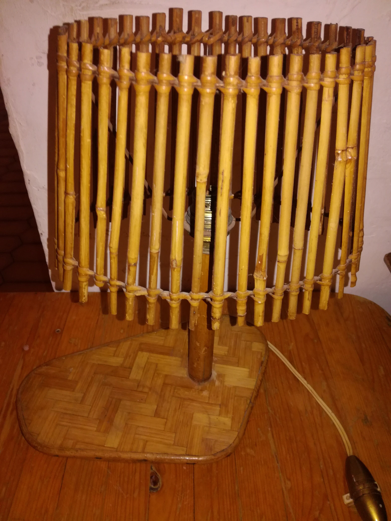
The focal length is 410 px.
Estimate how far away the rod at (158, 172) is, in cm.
29.2
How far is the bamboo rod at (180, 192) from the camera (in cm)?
29.1
